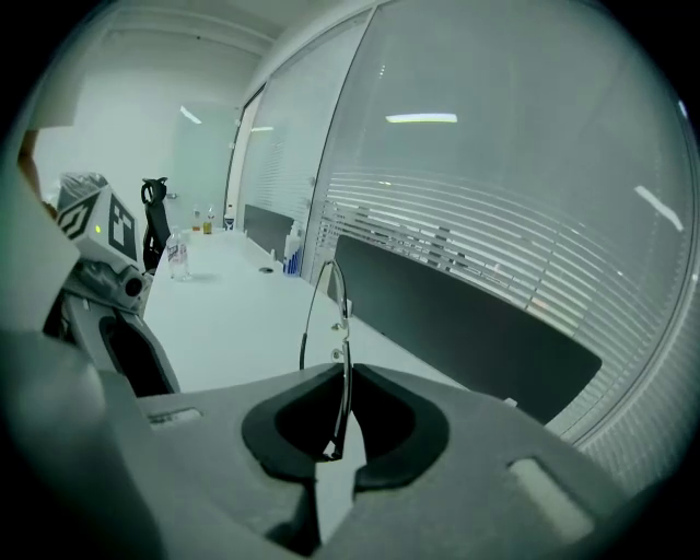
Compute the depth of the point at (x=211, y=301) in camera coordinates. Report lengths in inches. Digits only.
16.9
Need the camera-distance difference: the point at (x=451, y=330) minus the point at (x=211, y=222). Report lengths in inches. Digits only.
-28.1
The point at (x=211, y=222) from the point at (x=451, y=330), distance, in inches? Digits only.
64.8
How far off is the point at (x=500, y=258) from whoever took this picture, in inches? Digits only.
12.0
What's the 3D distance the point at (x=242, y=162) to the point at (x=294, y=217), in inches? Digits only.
49.1
